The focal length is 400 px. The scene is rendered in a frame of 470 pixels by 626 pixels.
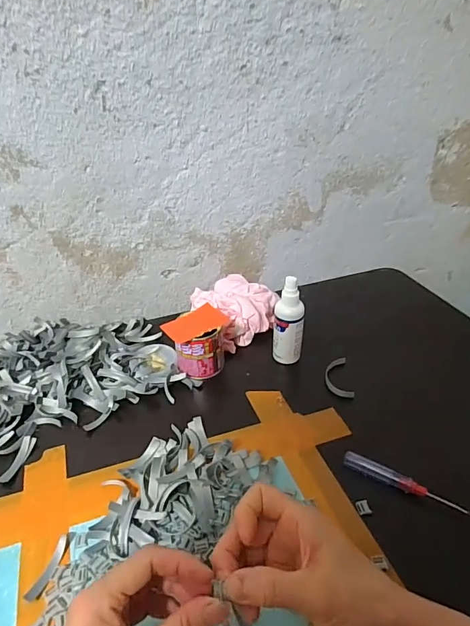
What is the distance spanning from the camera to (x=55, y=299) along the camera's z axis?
0.586 m

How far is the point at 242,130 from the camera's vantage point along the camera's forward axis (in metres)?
0.550

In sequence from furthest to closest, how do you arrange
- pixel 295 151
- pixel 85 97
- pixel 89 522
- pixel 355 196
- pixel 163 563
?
pixel 355 196
pixel 295 151
pixel 85 97
pixel 89 522
pixel 163 563

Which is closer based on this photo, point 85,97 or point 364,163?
point 85,97

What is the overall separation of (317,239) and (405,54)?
29.4 cm

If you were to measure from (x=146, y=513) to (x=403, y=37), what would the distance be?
0.687 metres

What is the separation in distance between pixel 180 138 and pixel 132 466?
1.355 feet

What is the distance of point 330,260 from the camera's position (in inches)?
29.17

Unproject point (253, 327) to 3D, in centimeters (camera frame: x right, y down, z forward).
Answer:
(2.8, 2.2, 59.1)

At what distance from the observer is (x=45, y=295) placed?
57.8cm

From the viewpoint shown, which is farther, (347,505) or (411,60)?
(411,60)

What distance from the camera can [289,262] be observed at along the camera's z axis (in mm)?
699

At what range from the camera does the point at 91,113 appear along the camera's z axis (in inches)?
18.70

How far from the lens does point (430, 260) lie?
84.3cm

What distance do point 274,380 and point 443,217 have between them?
1.607ft

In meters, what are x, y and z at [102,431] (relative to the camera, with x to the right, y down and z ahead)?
(-0.161, 0.143, 0.480)

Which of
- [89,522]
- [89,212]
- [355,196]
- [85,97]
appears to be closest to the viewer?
[89,522]

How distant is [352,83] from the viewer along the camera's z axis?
1.863 ft

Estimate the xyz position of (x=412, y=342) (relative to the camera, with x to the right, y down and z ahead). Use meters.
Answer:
(0.364, 0.062, 0.815)

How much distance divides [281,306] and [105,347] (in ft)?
0.823

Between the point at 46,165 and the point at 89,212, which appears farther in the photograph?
the point at 89,212

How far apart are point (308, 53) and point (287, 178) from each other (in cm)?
16.3

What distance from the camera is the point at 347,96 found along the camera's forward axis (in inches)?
22.69
